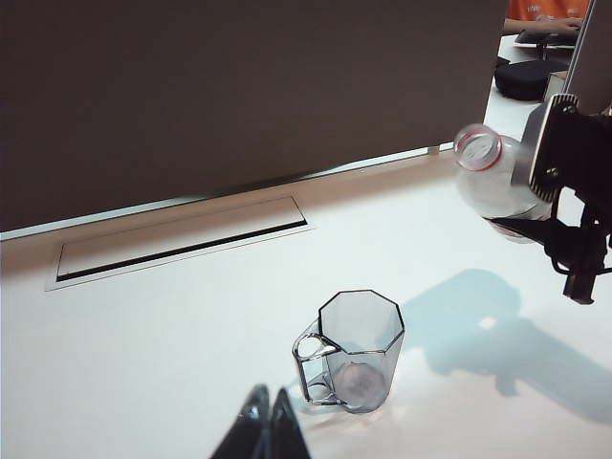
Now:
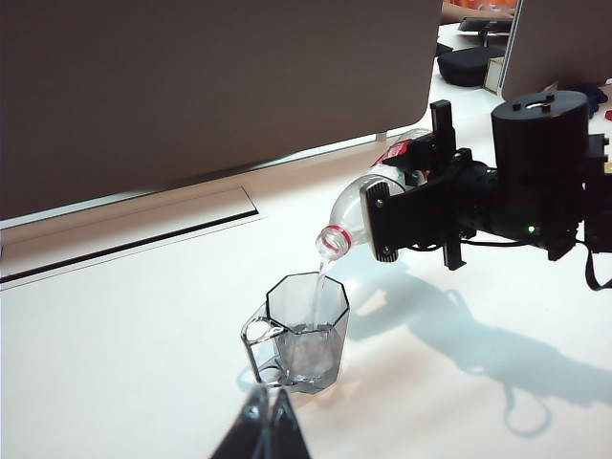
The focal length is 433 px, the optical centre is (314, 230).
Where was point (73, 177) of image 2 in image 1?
[130, 181]
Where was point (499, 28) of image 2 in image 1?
[560, 40]
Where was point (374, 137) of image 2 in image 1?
[425, 150]
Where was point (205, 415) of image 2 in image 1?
hidden
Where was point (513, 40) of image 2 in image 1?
[579, 54]
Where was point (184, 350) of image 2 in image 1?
[230, 359]
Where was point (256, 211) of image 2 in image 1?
[305, 222]
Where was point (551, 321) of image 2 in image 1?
out of view
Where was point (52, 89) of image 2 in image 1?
[116, 96]
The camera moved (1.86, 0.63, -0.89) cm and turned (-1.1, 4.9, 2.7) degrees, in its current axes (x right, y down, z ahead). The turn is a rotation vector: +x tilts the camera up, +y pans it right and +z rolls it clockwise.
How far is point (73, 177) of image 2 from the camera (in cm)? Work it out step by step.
In image 1: (130, 181)
Lens distortion: small
With the camera's turn undone = (130, 181) rotated by (1.1, -4.9, -2.7) degrees = (82, 180)
Shift in x = 82 - 73 = 9 px, too small to triangulate
Depth by eye ≈ 66.7 cm
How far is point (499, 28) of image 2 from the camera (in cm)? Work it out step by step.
In image 1: (560, 40)
Lens distortion: small
With the camera's turn undone = (560, 40) rotated by (1.1, -4.9, -2.7) degrees = (506, 28)
Shift in x = 506 - 499 = 7 px, too small to triangulate
Depth by eye ≈ 134.5 cm
